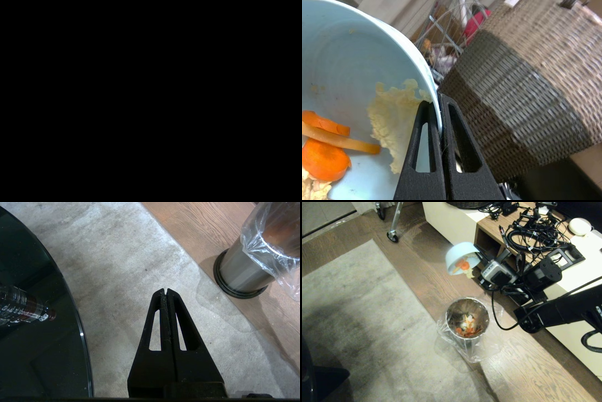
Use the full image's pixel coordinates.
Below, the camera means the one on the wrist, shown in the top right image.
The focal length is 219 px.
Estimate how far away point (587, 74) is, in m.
0.43
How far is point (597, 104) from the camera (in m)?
0.44
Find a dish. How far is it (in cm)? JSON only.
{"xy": [313, 67], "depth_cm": 15.0}
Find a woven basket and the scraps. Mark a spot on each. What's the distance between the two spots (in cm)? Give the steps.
Woven basket: at (527, 90), depth: about 47.0 cm
Scraps: at (322, 159), depth: about 14.1 cm
Offset across the image: about 30.5 cm
Depth offset = 47.0 - 14.1 = 32.9 cm
Distance = sqrt(offset across the image^2 + depth offset^2) = sqrt(30.5^2 + 32.9^2) = 44.9 cm
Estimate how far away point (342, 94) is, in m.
0.17
